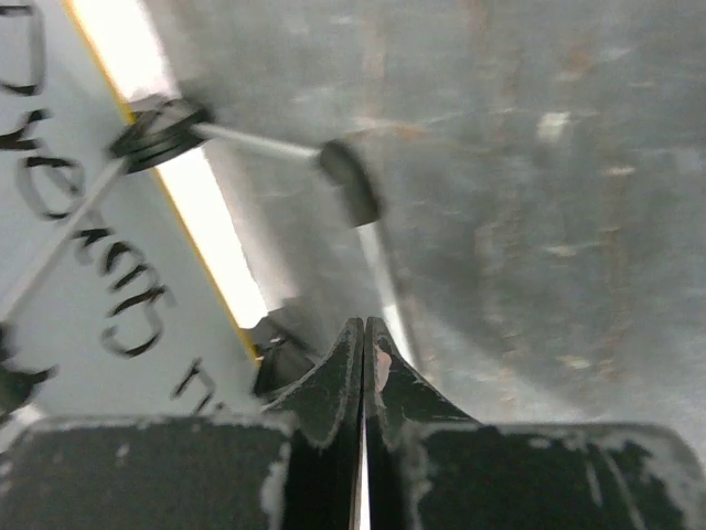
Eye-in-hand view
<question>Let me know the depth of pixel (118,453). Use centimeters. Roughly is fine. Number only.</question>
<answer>3</answer>
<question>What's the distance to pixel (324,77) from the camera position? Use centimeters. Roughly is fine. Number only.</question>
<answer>13</answer>
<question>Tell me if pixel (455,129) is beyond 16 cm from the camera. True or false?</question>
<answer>False.</answer>
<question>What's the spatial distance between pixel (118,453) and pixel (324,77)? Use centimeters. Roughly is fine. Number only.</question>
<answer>11</answer>
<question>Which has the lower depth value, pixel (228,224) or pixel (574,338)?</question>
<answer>pixel (574,338)</answer>
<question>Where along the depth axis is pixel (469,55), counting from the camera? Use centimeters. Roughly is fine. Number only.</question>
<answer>9</answer>
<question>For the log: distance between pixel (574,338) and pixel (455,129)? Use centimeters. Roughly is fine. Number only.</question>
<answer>6</answer>
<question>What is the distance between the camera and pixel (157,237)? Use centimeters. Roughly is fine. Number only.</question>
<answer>23</answer>
